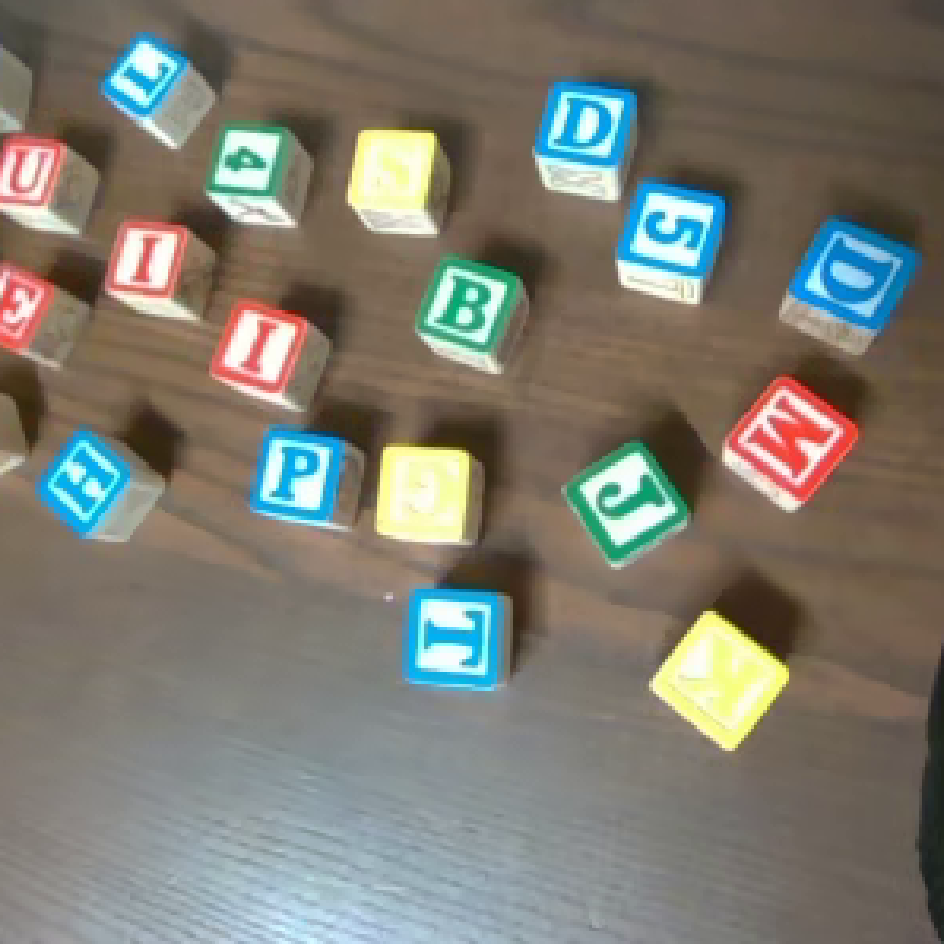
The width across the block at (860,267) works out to 1.2 inches.
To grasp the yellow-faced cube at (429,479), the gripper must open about 1.4 inches.
